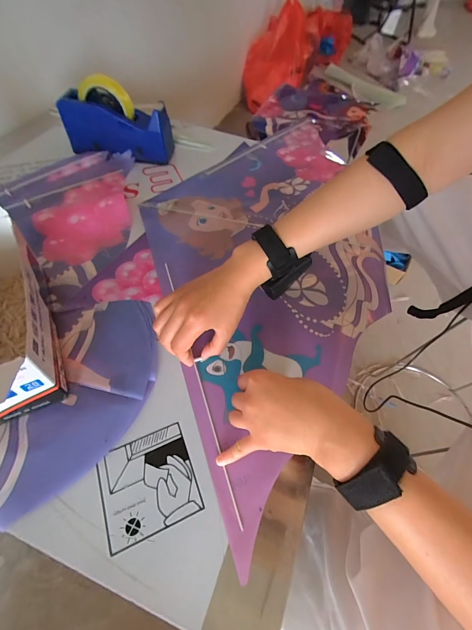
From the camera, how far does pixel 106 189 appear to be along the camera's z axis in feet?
1.81

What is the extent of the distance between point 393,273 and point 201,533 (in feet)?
3.43

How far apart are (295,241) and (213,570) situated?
33.3 centimetres

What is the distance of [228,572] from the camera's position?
0.26 metres

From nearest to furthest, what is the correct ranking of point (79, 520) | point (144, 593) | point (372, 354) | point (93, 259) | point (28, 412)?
point (144, 593), point (79, 520), point (28, 412), point (93, 259), point (372, 354)

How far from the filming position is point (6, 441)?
29.7 centimetres

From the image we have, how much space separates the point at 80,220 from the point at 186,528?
47.4 cm

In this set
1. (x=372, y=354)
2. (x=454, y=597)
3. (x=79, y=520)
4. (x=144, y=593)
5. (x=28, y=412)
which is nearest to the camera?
(x=454, y=597)

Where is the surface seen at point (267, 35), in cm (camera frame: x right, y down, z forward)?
(22.1, -198.5, 199.6)

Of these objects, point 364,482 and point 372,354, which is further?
point 372,354

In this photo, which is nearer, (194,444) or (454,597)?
(454,597)

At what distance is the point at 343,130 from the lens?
0.79 meters

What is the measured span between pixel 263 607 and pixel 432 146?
0.44 metres

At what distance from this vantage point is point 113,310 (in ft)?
1.31

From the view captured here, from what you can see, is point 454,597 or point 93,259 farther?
point 93,259

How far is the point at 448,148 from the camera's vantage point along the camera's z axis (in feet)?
0.81

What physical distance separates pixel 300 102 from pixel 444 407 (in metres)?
1.07

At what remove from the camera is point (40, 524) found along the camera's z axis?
10.55 inches

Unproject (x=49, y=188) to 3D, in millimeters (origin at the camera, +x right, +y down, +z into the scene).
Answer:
(-356, -241, 536)

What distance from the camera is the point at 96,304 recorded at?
0.41 metres

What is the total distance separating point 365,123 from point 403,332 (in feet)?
2.17

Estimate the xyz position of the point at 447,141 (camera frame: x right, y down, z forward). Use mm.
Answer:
(185, -152, 245)

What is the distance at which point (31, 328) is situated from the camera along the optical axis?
27.3 cm
